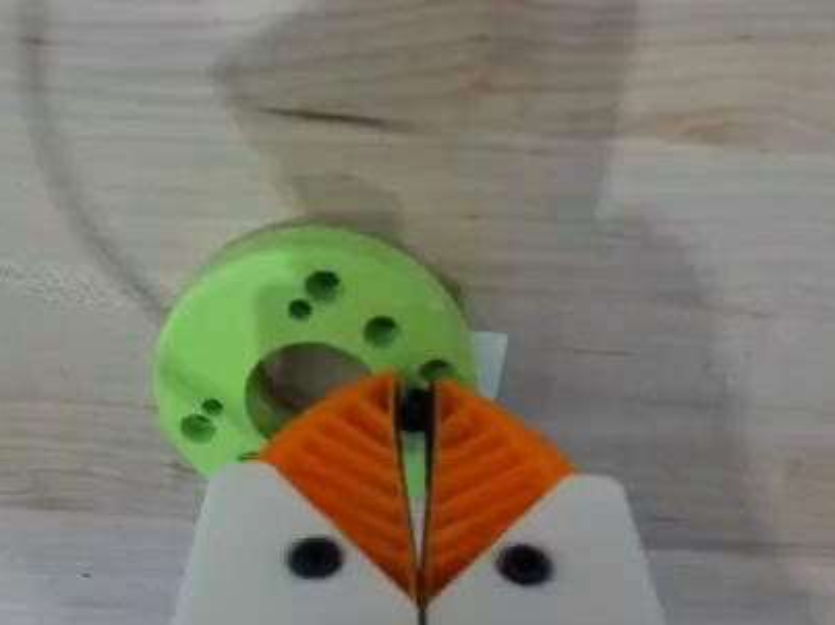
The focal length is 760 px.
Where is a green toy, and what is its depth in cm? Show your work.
Position in the image: (305, 286)
Edges: (155, 378), (438, 283)
Apparent span = √((438 − 155)² + (378 − 283)²) = 299 px
Physical span ≈ 8.0 cm
Depth = focal length × physical span ÷ apparent span = 760 × 8.0 ÷ 299 = 20.3 cm
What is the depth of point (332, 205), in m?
0.20
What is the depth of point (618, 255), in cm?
20.7
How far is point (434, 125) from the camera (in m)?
0.19
